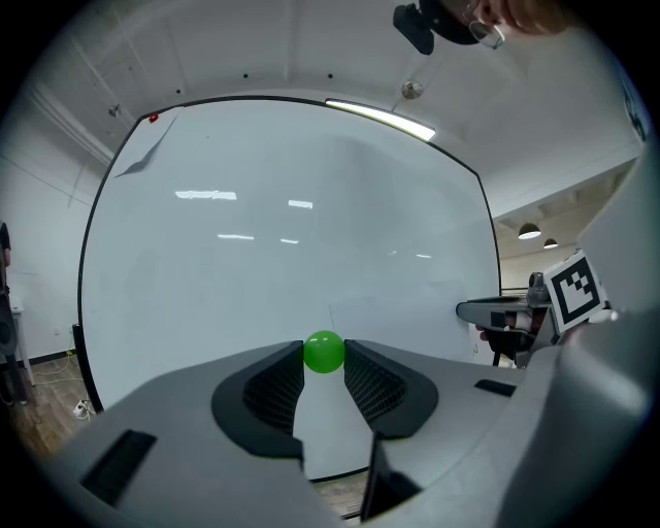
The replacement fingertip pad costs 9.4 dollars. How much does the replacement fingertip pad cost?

9.4 dollars

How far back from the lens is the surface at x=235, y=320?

18.8 cm

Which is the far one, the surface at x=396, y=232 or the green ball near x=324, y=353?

the surface at x=396, y=232

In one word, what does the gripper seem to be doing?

Grasping

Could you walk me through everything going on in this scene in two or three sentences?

A gripper with dark textured fingertips holds a shiny green ball in front of a large, blank whiteboard with a black frame. To the right, another gripper-like device carries a black-and-white square marker, and part of a person wearing glasses shows at the top. The room has a white ceiling, a wood-look floor and hanging lamps in the background.

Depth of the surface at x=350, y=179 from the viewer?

26.0 cm

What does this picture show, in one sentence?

A wide-angle view of a gripper pinching a green ball in front of a big whiteboard in a white-walled room.

